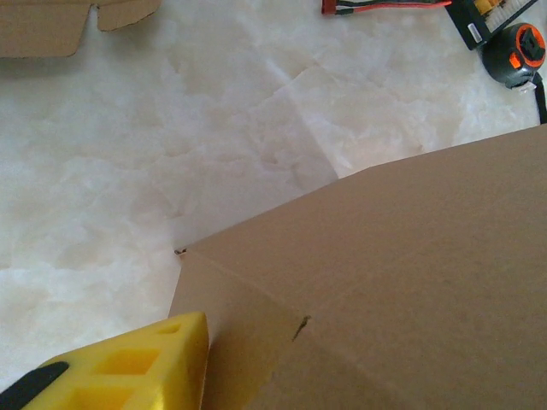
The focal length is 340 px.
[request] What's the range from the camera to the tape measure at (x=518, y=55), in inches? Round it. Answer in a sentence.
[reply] The distance between the lens and the tape measure at (x=518, y=55) is 13 inches.
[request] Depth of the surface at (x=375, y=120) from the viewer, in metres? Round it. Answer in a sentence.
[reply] Along the camera's viewing axis, the surface at (x=375, y=120) is 0.31 metres out.
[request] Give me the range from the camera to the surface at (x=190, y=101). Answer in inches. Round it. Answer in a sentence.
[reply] From the lens, the surface at (x=190, y=101) is about 10 inches away.
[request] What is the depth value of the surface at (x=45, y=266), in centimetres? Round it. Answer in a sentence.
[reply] The surface at (x=45, y=266) appears at a camera distance of 21 centimetres.
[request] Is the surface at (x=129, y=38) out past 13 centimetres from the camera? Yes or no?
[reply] yes
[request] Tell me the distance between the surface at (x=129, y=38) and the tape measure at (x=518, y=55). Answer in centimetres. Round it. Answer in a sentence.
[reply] Between the surface at (x=129, y=38) and the tape measure at (x=518, y=55), the distance is 37 centimetres.
